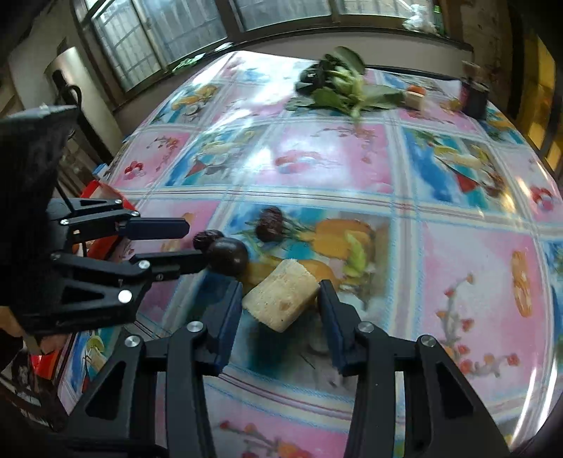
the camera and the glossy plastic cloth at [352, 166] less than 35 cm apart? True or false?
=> True
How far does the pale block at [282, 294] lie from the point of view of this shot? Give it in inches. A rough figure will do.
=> About 4 in
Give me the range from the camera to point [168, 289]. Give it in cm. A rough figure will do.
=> About 15 cm
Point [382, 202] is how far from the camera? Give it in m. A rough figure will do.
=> About 0.15 m
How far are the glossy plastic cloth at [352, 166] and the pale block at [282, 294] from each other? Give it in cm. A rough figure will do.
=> About 14 cm
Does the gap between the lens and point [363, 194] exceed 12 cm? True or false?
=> True
